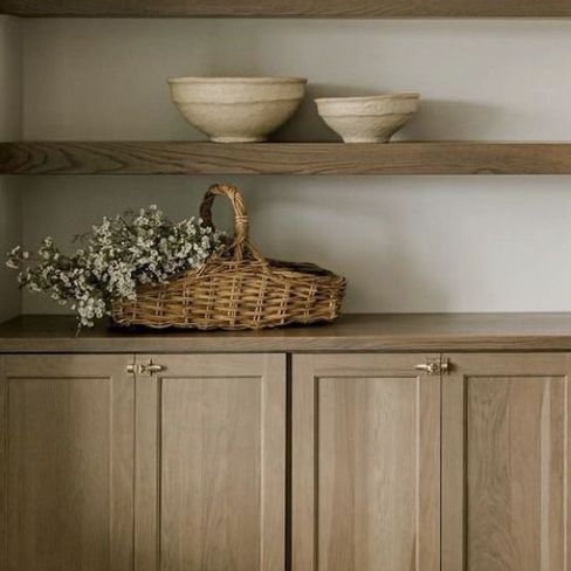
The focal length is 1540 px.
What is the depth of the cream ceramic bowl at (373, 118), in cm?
370.3
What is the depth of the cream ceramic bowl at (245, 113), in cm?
368.8
